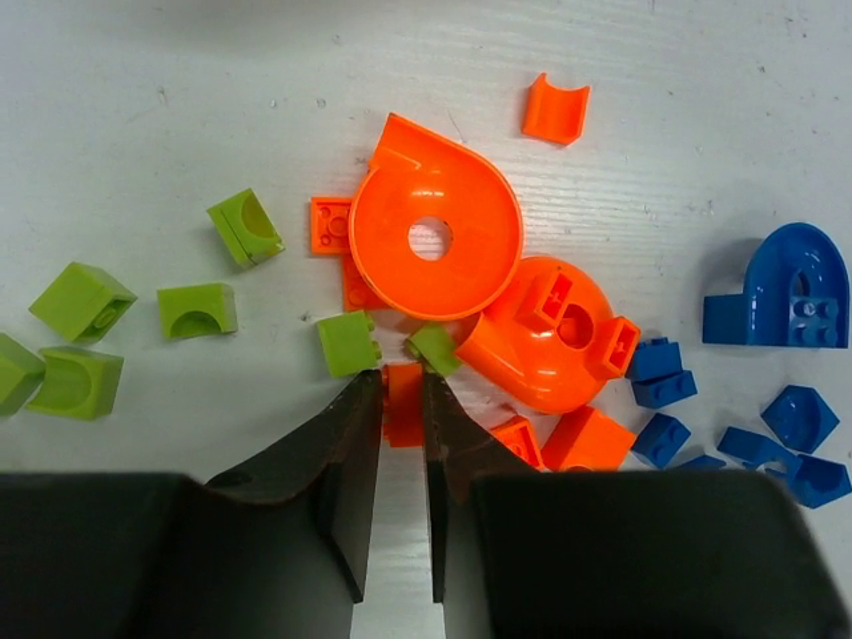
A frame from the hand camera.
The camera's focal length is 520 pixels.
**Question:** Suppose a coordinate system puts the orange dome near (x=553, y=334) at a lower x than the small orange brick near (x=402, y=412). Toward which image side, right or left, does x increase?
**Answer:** left

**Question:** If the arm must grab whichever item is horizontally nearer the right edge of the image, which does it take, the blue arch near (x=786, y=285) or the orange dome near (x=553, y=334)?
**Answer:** the blue arch

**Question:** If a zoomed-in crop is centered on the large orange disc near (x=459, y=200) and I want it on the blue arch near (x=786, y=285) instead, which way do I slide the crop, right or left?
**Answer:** right

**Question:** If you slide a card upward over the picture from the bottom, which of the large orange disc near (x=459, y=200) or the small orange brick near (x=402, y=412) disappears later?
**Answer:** the large orange disc

